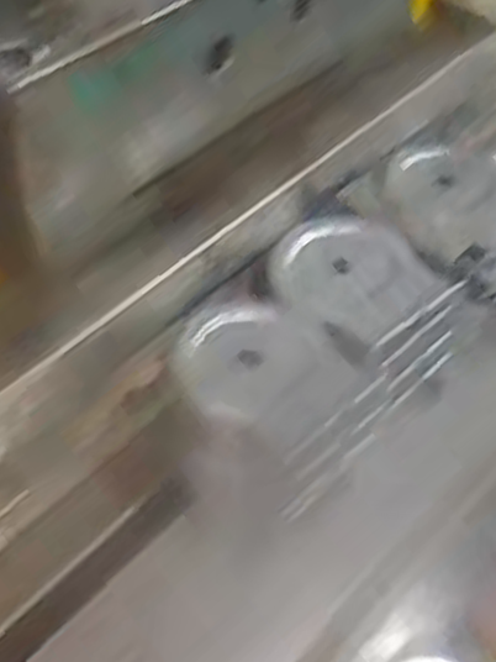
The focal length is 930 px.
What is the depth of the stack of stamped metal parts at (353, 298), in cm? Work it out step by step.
Opposite edges: (272, 248), (439, 392)
Physical size: about 15.8 cm
Size in the image = sqrt((439 - 272)^2 + (392 - 248)^2) = 221 px
Distance from the camera = focal length * physical size / size in the image = 930 * 15.8 / 221 = 66.5 cm
